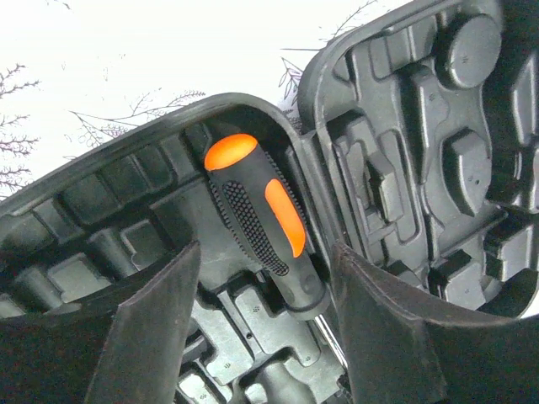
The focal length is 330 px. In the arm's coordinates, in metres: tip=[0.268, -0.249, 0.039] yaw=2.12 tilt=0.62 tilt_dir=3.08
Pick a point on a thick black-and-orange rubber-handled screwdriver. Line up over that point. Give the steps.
Thick black-and-orange rubber-handled screwdriver: pixel (258, 209)
Going straight down, the gripper lands at: (262, 247)
Offset right in the image ≈ -0.006 m
Offset up in the image ≈ 0.023 m
Image right, in the arm's axes = (cos(yaw), sin(yaw)) = (cos(2.12), sin(2.12)) = (-0.522, 0.853)
Image up, in the arm's axes = (-sin(yaw), cos(yaw)) = (-0.853, -0.522)
Move = offset right × image right + offset up × image up = -0.006 × (-0.522, 0.853) + 0.023 × (-0.853, -0.522) = (-0.016, -0.017) m
Goal = tip + move = (0.268, -0.249) + (-0.016, -0.017) = (0.252, -0.266) m
Distance to move = √((-0.016)² + (-0.017)²) = 0.023 m
Lined up before the move (within 0.02 m)? 0.023 ≥ 0.02, so no
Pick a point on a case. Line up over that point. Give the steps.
Case: pixel (410, 167)
Going straight down, the gripper lands at: (262, 247)
Offset right in the image ≈ 0.100 m
Offset up in the image ≈ 0.023 m
Image right, in the arm's axes = (cos(yaw), sin(yaw)) = (cos(2.12), sin(2.12)) = (-0.522, 0.853)
Image up, in the arm's axes = (-sin(yaw), cos(yaw)) = (-0.853, -0.522)
Move = offset right × image right + offset up × image up = 0.100 × (-0.522, 0.853) + 0.023 × (-0.853, -0.522) = (-0.072, 0.073) m
Goal = tip + move = (0.268, -0.249) + (-0.072, 0.073) = (0.196, -0.176) m
Distance to move = √((-0.072)² + 0.073²) = 0.103 m
Lined up before the move (within 0.02 m)? 0.103 ≥ 0.02, so no
